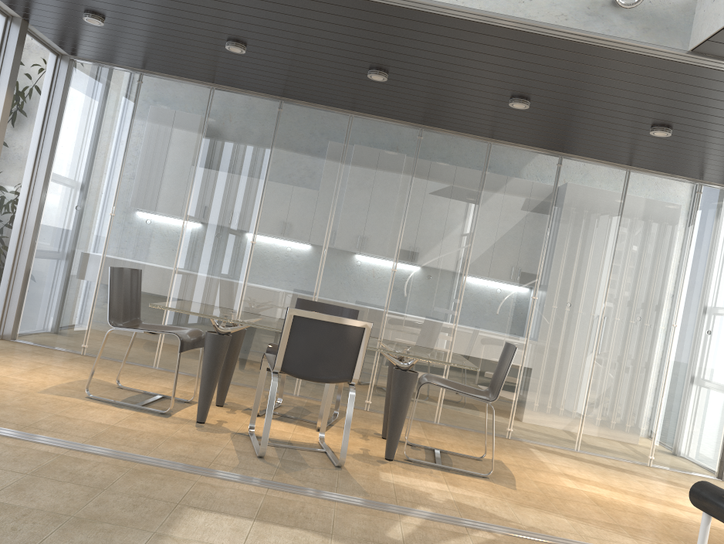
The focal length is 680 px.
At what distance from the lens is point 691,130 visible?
496cm

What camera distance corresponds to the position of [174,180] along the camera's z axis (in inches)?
252

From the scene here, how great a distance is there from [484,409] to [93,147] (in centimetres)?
437

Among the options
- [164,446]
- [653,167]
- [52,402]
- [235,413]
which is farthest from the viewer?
[653,167]

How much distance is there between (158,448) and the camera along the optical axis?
3.91 metres

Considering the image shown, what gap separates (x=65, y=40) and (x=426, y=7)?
3650 mm

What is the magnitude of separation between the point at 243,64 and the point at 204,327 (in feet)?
7.86

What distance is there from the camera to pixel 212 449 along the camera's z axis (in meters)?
4.11

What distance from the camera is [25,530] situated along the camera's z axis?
2.57 m

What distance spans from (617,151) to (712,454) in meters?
2.98

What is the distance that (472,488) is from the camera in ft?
14.4

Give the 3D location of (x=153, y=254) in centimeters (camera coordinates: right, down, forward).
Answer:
(-194, -16, 637)

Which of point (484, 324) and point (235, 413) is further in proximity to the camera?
point (484, 324)

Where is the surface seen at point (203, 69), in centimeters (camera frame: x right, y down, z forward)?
(-138, -175, 592)

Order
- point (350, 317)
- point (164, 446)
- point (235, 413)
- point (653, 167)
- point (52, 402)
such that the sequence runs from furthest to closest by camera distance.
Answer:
point (653, 167) → point (350, 317) → point (235, 413) → point (52, 402) → point (164, 446)

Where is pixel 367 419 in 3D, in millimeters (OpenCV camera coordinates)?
(43, 1276, 5959)

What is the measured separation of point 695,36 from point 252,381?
4.51 metres

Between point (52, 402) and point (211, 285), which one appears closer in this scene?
point (52, 402)

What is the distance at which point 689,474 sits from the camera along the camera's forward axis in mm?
6340

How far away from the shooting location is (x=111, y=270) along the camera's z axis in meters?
4.79

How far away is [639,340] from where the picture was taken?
637 cm

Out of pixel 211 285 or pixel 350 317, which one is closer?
pixel 350 317

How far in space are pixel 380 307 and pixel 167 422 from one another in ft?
7.91
